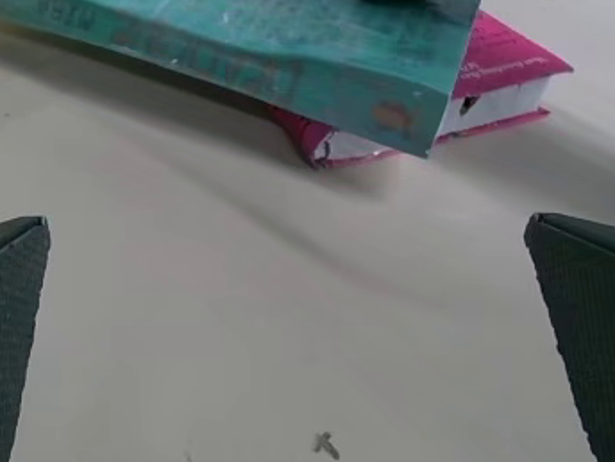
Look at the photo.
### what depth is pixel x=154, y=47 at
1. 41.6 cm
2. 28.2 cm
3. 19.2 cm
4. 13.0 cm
2.

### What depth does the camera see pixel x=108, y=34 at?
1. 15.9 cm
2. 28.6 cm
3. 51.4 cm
2.

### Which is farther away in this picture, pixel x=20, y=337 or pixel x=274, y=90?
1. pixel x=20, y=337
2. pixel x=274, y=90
2.

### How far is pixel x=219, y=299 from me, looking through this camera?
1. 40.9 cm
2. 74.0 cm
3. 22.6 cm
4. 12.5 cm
3.

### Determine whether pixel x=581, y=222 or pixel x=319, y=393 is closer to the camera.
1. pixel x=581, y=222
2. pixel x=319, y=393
1.

